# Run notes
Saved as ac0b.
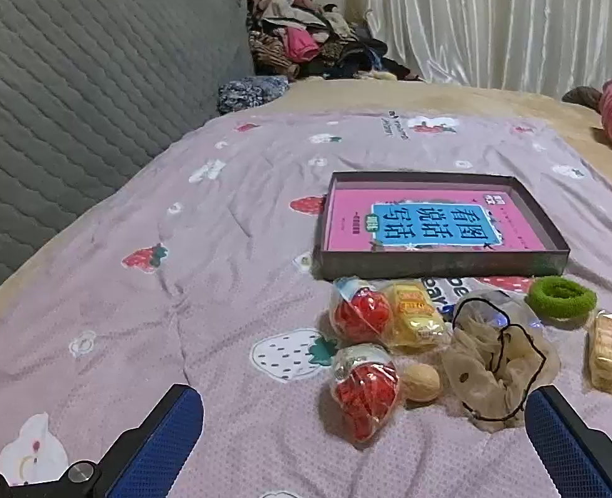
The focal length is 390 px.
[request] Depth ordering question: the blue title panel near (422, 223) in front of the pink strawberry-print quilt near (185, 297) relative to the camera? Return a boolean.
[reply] False
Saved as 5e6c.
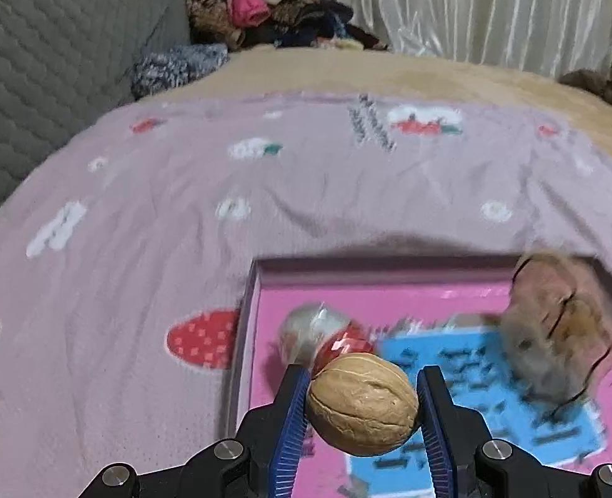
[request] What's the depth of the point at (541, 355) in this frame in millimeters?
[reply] 209
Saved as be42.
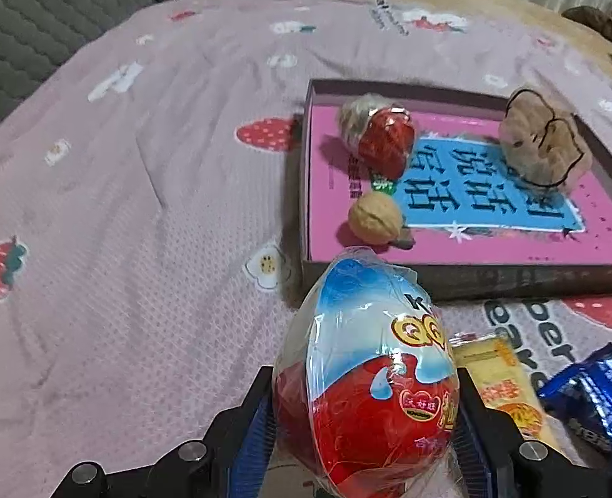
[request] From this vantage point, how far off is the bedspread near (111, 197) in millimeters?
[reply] 274
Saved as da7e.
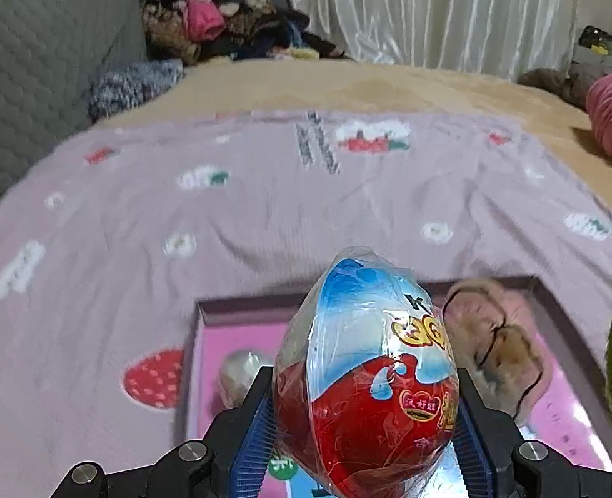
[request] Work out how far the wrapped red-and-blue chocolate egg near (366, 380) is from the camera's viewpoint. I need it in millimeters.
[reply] 78
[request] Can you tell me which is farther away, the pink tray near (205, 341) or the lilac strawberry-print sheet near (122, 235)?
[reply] lilac strawberry-print sheet
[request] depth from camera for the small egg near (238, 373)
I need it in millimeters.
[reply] 224
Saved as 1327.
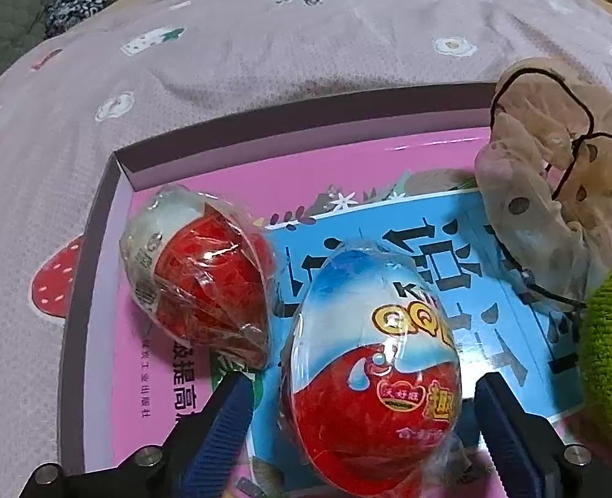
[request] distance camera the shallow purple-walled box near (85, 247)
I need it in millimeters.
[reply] 153
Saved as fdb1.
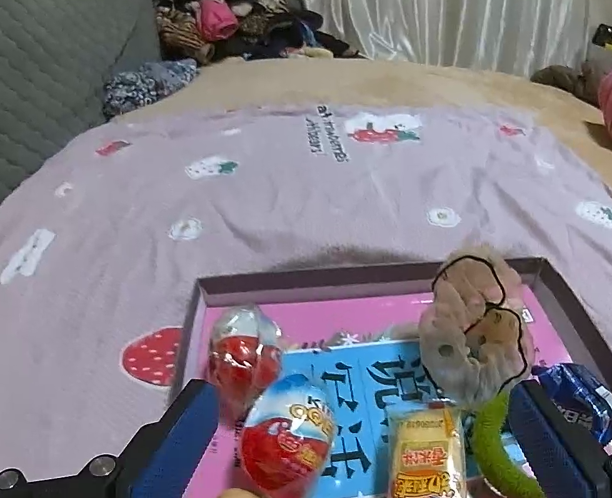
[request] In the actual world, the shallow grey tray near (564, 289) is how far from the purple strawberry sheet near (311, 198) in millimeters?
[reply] 279
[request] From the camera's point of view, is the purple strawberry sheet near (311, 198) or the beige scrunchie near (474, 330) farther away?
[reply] purple strawberry sheet
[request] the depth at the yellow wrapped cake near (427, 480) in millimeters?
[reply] 162
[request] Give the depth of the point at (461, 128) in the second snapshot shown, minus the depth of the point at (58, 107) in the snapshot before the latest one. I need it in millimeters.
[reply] 282
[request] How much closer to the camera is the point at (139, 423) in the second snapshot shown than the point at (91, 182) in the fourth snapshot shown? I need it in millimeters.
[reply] 300
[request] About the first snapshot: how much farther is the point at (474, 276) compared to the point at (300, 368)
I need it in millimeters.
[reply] 100
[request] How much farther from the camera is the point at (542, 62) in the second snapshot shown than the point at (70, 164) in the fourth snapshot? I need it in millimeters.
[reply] 1549
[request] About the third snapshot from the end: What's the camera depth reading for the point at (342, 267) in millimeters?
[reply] 106
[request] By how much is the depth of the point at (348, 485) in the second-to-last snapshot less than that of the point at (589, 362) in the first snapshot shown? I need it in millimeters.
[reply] 185
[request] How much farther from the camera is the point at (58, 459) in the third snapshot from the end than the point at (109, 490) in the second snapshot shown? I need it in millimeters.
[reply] 143
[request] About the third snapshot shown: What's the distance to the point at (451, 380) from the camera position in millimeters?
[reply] 86
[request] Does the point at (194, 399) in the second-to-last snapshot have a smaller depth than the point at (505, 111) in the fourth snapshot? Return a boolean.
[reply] True
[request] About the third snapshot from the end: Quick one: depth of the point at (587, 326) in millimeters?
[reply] 291
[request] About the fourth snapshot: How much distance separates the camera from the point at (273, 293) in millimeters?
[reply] 305
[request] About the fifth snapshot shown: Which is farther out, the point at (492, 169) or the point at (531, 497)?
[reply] point at (492, 169)
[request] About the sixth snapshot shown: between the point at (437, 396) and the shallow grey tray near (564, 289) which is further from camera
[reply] shallow grey tray near (564, 289)
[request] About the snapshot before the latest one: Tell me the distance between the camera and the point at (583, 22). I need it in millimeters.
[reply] 325
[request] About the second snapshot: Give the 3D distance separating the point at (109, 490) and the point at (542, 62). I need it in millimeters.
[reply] 2987
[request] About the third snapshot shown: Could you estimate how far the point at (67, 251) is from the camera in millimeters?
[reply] 236
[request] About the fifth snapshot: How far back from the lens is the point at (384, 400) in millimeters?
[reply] 78
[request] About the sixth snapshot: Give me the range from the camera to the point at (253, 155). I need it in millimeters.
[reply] 537
